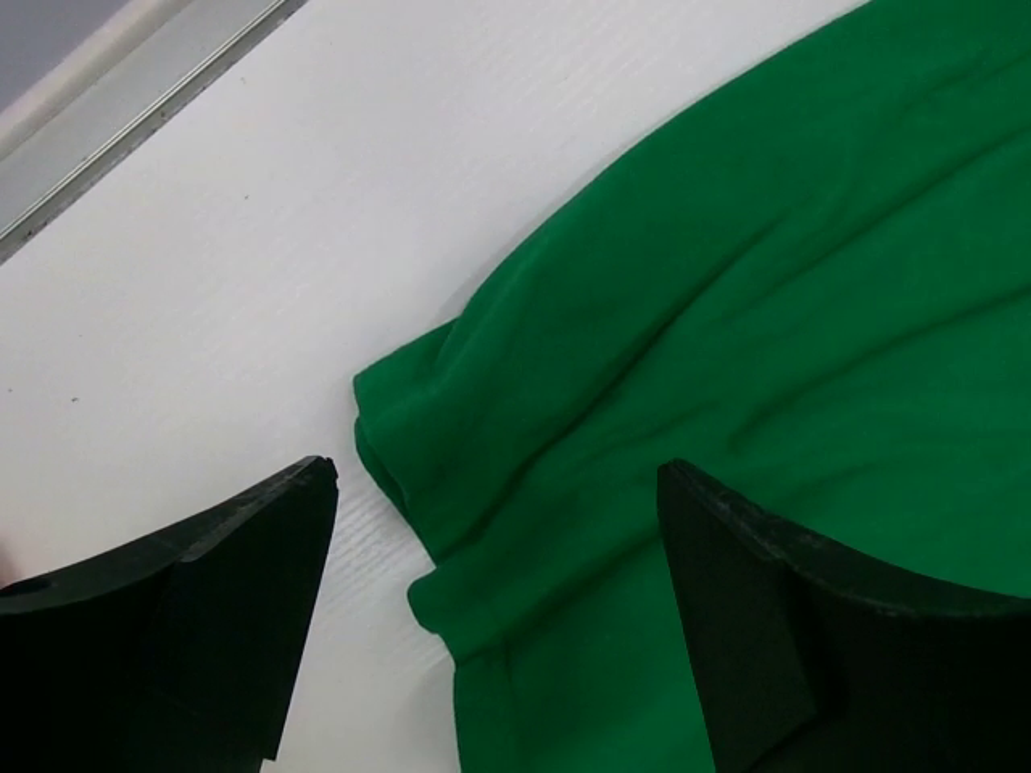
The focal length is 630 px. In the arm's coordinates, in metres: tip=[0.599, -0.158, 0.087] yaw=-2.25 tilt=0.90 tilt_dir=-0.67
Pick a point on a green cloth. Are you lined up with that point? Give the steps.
Green cloth: pixel (782, 301)
Going straight down, the gripper lands at: (505, 447)
Offset right in the image ≈ 0.089 m
Offset up in the image ≈ 0.046 m
Image right, in the arm's axes = (cos(yaw), sin(yaw)) = (cos(-2.25), sin(-2.25)) = (-0.628, -0.778)
Image up, in the arm's axes = (-sin(yaw), cos(yaw)) = (0.778, -0.628)
Move = offset right * image right + offset up * image up = 0.089 * (-0.628, -0.778) + 0.046 * (0.778, -0.628) = (-0.020, -0.098) m
Target = tip + move = (0.599, -0.158) + (-0.020, -0.098) = (0.579, -0.256) m
Distance to move = sqrt((-0.020)^2 + (-0.098)^2) = 0.100 m
Lined up (within 0.02 m)? 0.100 >= 0.02, so no
